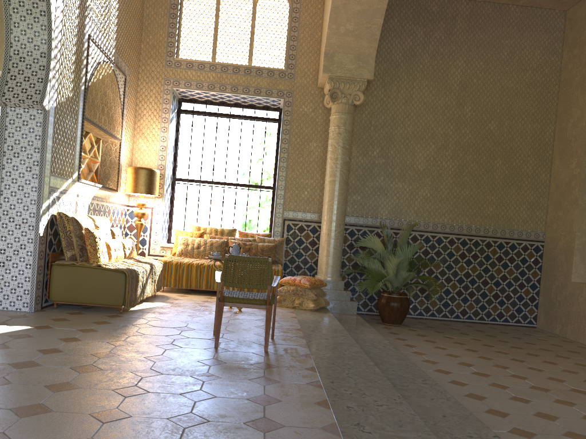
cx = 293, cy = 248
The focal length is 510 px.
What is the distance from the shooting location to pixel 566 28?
13174mm

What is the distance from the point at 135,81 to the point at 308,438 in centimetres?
1100

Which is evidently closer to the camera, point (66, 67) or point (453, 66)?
point (66, 67)

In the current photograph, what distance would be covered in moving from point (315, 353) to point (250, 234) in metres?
6.52

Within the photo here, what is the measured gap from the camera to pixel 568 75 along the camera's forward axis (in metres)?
12.9

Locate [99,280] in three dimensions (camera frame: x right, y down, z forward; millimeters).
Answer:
(-3125, 537, 8197)

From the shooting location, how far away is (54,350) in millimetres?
5701

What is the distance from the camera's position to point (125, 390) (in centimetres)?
455

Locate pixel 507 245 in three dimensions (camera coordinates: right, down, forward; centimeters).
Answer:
(563, -6, 1331)

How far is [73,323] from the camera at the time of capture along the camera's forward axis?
23.7 feet

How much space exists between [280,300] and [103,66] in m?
5.91

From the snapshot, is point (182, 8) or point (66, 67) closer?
point (66, 67)

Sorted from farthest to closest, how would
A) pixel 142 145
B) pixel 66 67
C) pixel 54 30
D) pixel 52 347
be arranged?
pixel 142 145
pixel 66 67
pixel 54 30
pixel 52 347

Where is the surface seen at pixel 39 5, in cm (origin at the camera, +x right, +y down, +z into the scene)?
(-376, -360, 752)

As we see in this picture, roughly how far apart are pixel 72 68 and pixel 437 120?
8759 millimetres

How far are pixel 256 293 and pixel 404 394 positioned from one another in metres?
2.50

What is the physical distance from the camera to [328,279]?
12.1 m

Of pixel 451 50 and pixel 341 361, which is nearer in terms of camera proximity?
pixel 341 361

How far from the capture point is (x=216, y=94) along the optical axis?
12989 mm

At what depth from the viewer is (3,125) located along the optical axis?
7672 millimetres

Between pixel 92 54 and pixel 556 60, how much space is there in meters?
11.4

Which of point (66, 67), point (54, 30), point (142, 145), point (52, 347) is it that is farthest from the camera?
point (142, 145)

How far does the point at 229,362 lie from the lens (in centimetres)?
584
